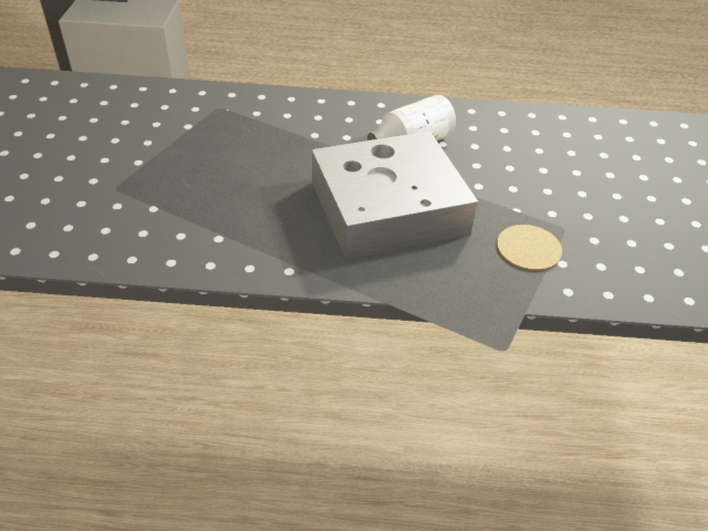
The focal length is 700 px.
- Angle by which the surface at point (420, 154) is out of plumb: 90 deg
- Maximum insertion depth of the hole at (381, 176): 0.7 centimeters
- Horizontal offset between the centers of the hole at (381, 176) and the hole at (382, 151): 5.8 centimeters
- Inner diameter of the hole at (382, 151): 3.5 centimeters
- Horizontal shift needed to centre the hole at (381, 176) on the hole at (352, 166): 4.5 centimeters
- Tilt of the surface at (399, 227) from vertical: 0 deg
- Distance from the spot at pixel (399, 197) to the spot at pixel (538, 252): 20.2 centimeters
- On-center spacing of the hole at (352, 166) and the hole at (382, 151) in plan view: 5.7 centimeters
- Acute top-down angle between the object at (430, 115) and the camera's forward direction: 53 deg
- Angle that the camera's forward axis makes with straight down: 45 deg
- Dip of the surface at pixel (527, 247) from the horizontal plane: 0 deg
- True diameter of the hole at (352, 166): 2.6 centimeters
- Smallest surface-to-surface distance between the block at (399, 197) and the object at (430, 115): 1.0 centimeters
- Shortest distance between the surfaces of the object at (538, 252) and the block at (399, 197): 3.7 centimeters
